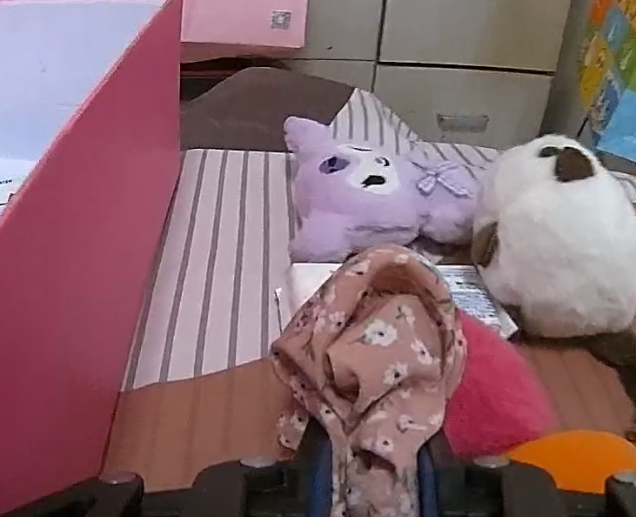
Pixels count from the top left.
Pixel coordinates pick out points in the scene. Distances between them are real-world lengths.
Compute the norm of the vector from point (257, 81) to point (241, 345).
Roughly 34.7cm.

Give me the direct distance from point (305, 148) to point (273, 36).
55.7cm

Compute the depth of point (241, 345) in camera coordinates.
Around 24.7cm.

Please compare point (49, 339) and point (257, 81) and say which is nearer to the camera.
Point (49, 339).

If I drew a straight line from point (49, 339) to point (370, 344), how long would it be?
Just about 7.4cm.

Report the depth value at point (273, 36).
82.2cm from the camera.

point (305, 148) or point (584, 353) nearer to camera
Looks like point (584, 353).

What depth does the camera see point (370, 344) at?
13.7cm or so.

